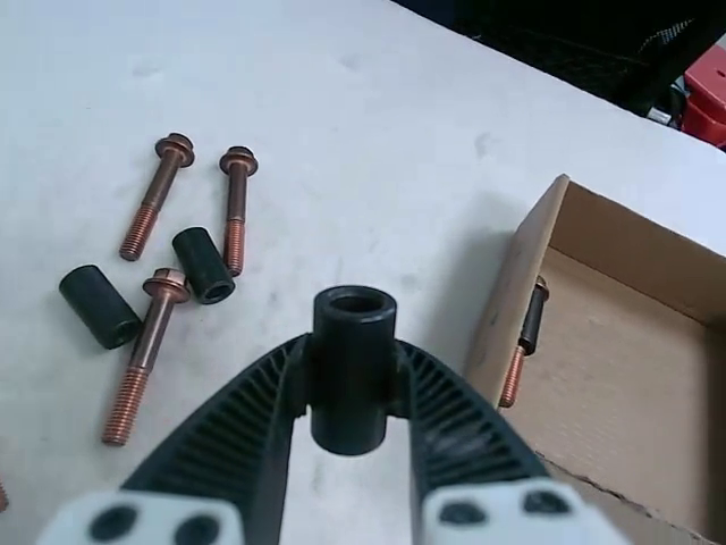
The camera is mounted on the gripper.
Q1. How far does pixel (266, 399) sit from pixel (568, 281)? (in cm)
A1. Roughly 24.7 cm

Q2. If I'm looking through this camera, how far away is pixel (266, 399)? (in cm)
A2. Roughly 10.6 cm

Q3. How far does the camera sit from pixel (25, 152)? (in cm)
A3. Roughly 26.5 cm

